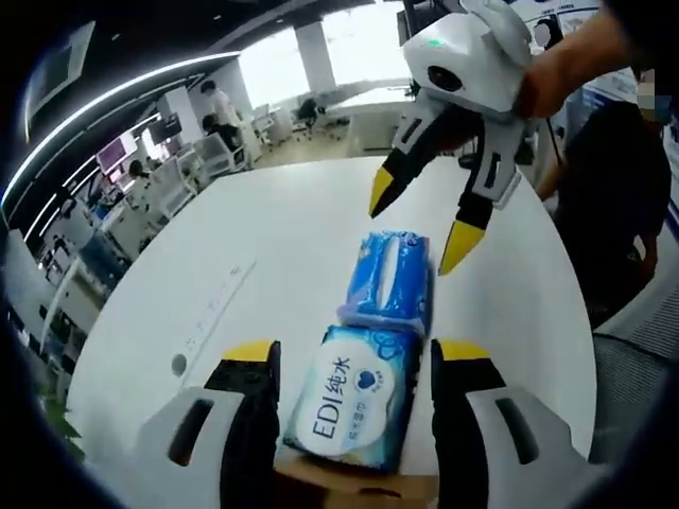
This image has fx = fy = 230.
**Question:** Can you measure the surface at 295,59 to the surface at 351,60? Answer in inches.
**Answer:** 47.8 inches

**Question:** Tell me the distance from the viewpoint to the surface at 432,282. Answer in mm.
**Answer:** 290 millimetres

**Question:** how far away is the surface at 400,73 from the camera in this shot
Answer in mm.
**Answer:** 3386 millimetres

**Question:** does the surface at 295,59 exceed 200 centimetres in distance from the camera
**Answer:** yes

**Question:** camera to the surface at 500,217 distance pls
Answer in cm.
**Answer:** 35.1 centimetres

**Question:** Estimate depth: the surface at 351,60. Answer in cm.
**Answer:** 341.0 centimetres

